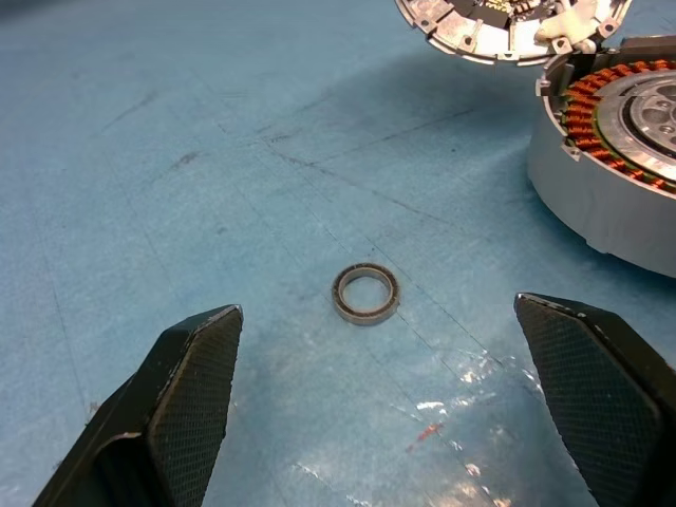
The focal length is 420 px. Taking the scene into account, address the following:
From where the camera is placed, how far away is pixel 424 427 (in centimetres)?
10.2

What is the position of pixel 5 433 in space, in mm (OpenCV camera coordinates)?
(-91, 47, 111)

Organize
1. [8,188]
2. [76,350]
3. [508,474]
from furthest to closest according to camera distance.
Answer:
[8,188], [76,350], [508,474]

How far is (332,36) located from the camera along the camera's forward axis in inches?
9.39

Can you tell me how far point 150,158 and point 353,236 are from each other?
103mm

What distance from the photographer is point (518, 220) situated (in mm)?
140

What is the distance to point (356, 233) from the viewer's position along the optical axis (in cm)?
14.4

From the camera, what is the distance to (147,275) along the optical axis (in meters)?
0.140

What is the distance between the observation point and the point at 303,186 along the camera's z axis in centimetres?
16.1

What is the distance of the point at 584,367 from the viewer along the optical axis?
0.247ft

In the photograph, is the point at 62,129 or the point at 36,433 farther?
the point at 62,129

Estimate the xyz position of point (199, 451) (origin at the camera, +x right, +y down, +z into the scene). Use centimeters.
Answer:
(-2.6, 3.5, 7.5)

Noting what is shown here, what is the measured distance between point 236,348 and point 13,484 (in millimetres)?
67

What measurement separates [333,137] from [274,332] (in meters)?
0.094

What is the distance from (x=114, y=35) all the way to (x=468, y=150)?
0.252 m

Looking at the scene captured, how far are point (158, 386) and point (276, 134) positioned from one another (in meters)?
0.141

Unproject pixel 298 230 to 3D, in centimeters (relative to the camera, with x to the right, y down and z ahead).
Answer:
(-1.5, -1.0, 14.7)

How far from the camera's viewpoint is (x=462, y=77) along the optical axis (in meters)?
0.199

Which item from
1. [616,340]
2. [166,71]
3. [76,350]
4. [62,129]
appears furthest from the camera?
[166,71]

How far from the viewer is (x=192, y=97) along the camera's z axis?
211 mm

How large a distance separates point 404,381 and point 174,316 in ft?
0.238

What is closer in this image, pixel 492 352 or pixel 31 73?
pixel 492 352

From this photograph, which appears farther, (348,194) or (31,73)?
(31,73)
